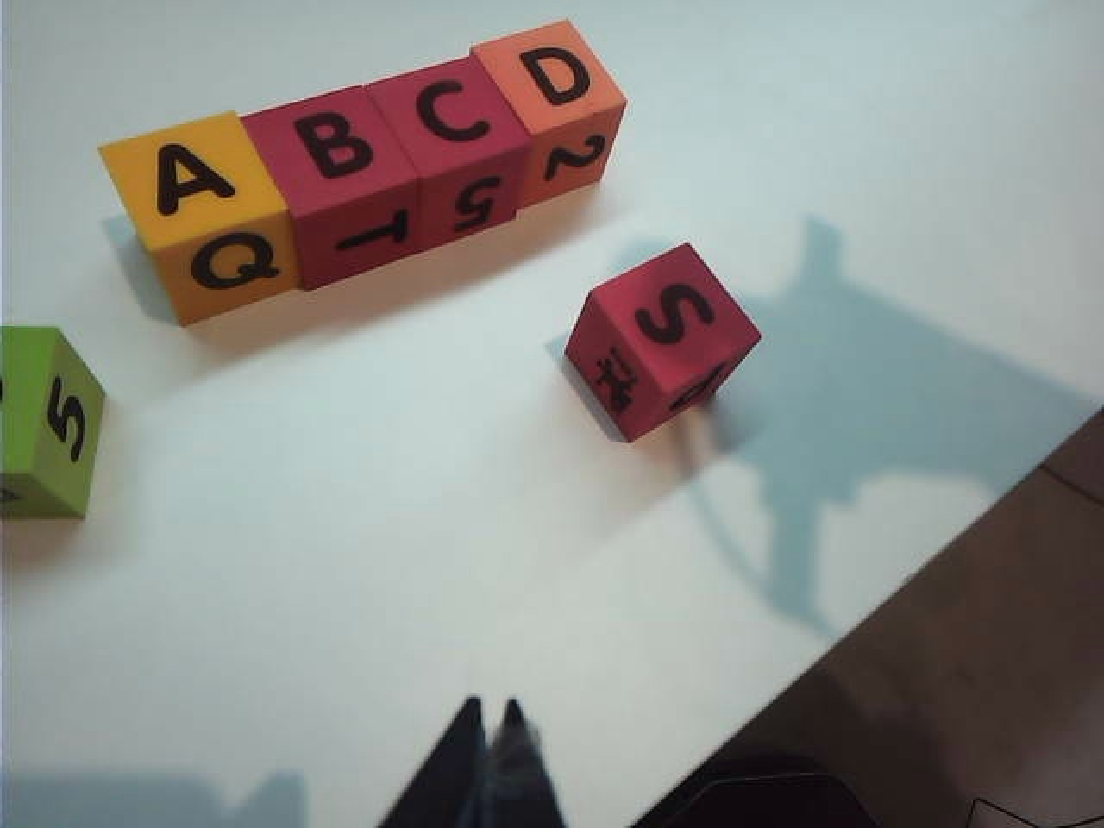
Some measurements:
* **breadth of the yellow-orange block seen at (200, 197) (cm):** 4.9
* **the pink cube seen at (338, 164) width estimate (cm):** 4.9
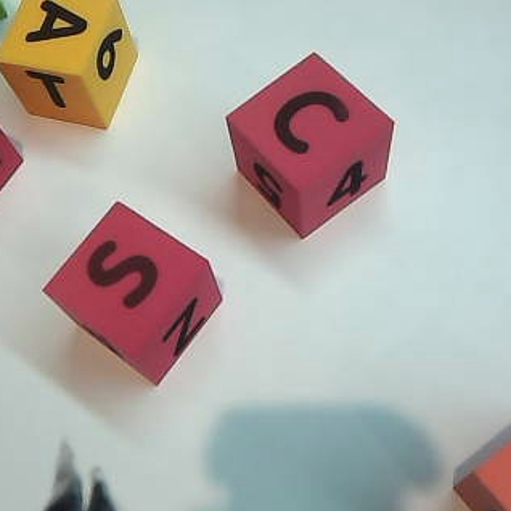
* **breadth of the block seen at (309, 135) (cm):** 6.6
